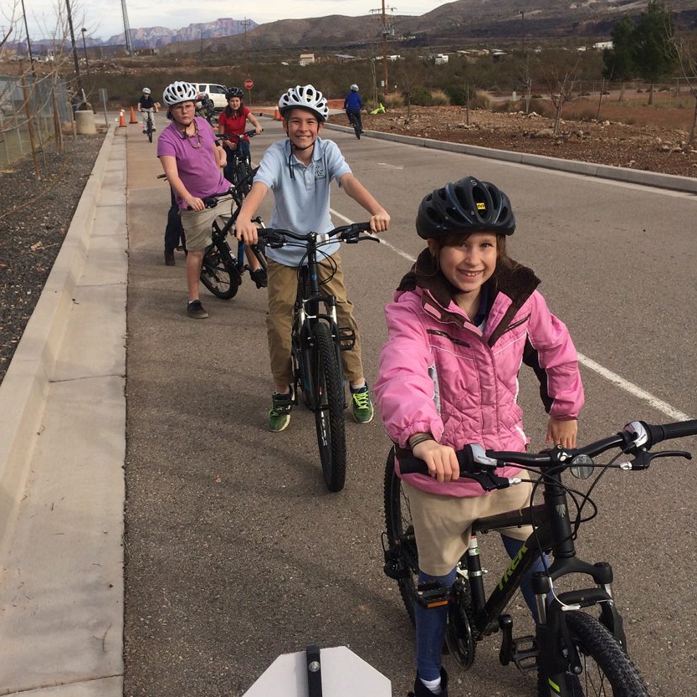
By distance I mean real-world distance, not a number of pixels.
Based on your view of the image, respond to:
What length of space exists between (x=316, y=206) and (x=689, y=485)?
263 centimetres

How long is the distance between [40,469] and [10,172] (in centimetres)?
1422

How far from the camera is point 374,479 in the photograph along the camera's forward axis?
4.44m

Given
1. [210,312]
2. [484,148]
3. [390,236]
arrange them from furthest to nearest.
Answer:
1. [484,148]
2. [390,236]
3. [210,312]

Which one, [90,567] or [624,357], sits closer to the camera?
[90,567]

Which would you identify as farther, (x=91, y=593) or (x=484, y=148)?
(x=484, y=148)

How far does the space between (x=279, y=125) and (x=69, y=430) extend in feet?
101

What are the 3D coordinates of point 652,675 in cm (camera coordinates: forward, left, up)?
(290, -111, -119)

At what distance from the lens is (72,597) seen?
11.2ft

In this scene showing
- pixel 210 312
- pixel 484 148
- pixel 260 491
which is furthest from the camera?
pixel 484 148

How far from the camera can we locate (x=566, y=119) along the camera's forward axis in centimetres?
3209

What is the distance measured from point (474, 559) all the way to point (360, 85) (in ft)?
225

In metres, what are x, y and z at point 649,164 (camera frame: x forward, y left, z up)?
(16.12, -6.01, 3.67)

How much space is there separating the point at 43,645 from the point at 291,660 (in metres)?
1.68

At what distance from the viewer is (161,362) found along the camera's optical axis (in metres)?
6.43

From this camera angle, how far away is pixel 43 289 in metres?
7.69

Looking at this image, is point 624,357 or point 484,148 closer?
point 624,357

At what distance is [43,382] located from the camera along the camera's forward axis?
567cm

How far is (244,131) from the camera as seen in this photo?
1615cm

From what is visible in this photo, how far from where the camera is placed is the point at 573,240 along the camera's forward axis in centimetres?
1006

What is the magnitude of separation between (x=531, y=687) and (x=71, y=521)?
93.7 inches

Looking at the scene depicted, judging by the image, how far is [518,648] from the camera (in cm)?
246

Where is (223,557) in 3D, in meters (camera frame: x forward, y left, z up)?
(3.73, 0.59, -0.99)
